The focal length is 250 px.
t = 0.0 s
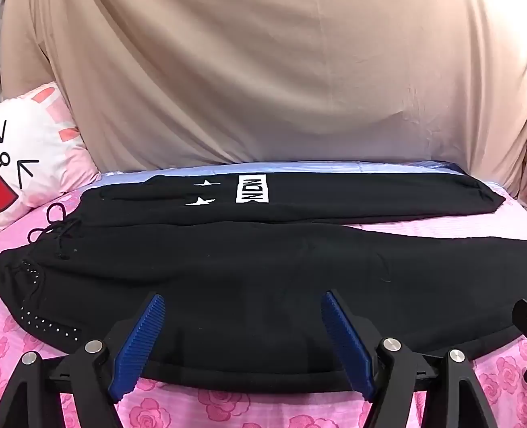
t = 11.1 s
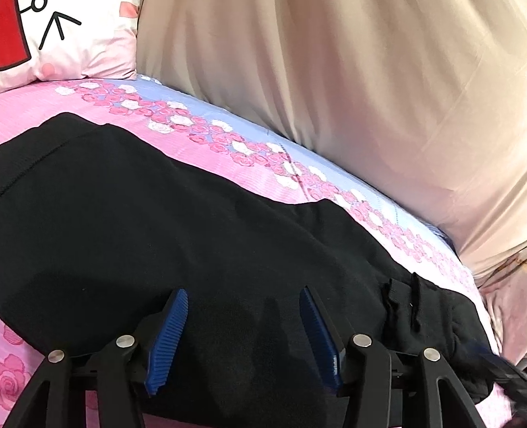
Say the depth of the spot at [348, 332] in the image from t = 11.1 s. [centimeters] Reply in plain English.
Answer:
7.9 centimetres or so.
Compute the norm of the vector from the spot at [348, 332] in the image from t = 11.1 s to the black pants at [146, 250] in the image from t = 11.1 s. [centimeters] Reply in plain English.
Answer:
Around 10.8 centimetres, point to point.
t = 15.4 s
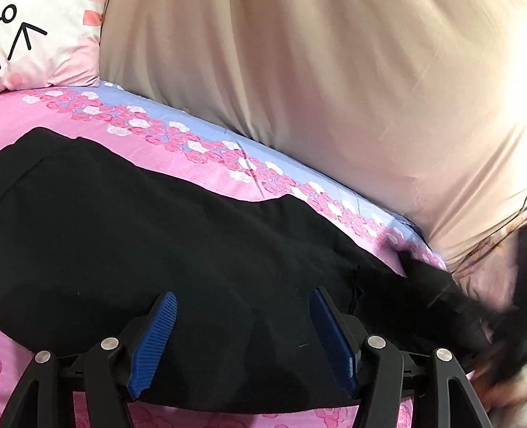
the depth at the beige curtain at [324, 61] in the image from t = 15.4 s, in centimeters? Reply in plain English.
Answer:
36.6 centimetres.
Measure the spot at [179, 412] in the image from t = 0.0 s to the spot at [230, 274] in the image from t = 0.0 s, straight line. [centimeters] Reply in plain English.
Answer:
Roughly 13.2 centimetres.
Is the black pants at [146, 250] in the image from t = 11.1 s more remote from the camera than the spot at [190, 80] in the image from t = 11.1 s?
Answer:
no
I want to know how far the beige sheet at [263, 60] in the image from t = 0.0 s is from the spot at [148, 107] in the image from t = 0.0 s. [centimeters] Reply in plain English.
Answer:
It comes to 27.0 centimetres.
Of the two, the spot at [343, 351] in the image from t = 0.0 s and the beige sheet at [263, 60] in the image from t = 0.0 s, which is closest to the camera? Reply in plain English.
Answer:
That would be the spot at [343, 351] in the image from t = 0.0 s.
